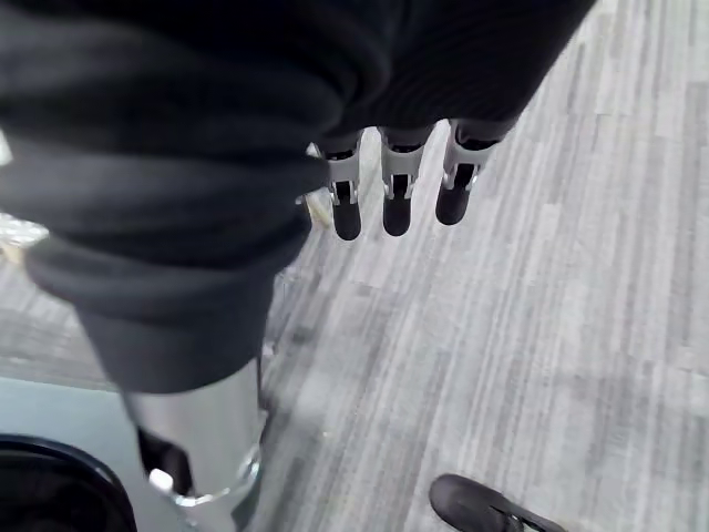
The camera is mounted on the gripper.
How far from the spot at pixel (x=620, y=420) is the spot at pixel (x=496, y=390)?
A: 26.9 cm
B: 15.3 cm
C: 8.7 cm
B: 15.3 cm
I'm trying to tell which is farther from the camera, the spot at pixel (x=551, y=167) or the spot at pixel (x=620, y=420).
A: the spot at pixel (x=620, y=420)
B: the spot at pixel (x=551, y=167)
B: the spot at pixel (x=551, y=167)
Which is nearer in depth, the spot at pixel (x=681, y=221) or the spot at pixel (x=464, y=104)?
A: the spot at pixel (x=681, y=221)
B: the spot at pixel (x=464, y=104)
B: the spot at pixel (x=464, y=104)
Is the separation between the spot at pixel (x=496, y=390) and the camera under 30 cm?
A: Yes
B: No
B: No
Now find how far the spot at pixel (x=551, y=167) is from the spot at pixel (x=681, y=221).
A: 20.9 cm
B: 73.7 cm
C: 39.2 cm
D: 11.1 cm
A: 20.9 cm
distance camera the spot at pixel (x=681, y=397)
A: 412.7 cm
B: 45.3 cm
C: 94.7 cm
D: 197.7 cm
B: 45.3 cm
